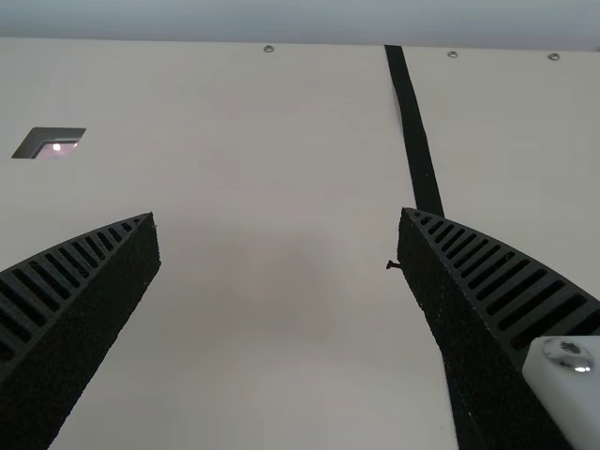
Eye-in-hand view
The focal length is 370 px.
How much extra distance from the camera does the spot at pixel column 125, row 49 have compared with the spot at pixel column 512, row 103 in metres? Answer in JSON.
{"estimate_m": 0.069}
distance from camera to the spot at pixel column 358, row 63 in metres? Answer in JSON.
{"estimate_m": 0.491}
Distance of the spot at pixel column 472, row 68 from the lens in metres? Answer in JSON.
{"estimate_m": 0.485}
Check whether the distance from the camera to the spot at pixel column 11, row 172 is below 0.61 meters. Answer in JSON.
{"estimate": true}
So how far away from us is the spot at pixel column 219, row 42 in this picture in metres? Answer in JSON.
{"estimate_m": 0.522}
